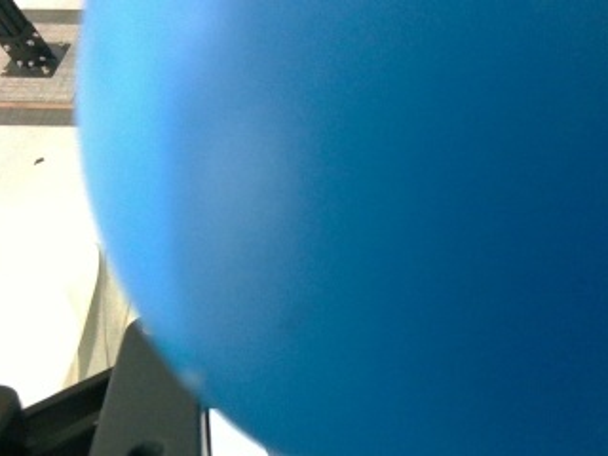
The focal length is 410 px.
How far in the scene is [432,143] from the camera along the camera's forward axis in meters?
0.049

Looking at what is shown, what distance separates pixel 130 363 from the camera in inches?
3.00

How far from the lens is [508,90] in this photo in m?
0.047

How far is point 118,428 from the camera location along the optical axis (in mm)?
64

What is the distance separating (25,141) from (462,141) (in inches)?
19.46

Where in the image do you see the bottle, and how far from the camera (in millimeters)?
(428, 228), 51 millimeters

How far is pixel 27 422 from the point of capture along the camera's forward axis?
7.4cm

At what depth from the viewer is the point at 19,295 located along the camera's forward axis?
1.149ft

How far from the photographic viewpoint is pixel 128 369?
0.075 meters

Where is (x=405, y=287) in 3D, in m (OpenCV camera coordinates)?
(0.013, 0.008, 0.053)

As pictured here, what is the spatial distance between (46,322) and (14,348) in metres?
0.026

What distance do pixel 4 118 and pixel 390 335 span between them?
1.751 ft

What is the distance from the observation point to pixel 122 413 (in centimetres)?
6.7

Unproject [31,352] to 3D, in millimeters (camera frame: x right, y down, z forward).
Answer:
(-204, 94, 325)
